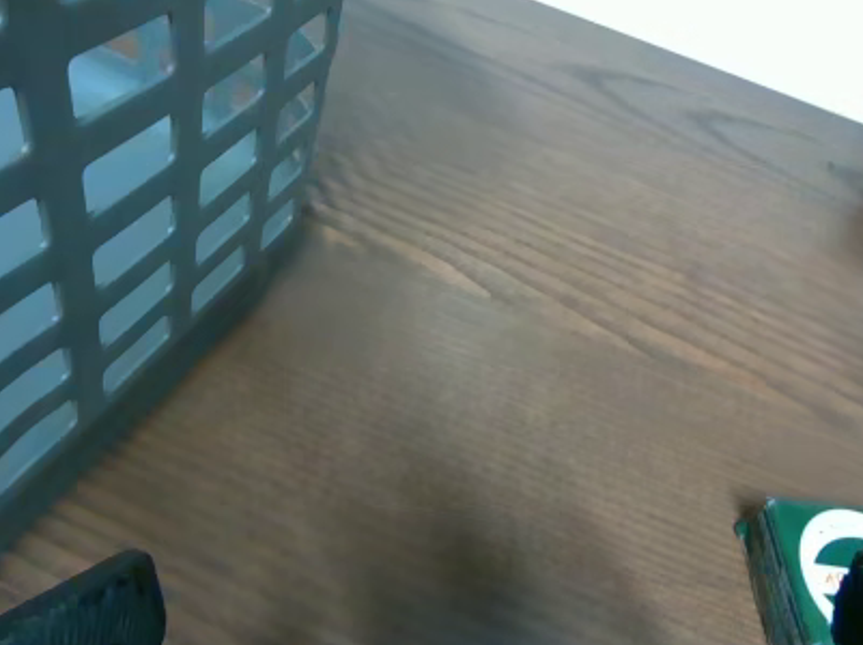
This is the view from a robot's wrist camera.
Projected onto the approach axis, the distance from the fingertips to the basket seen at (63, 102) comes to fifty-four millimetres.
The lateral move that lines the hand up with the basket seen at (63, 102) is seventy-four millimetres left.
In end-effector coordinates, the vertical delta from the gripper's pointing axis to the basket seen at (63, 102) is fifty-seven millimetres up.
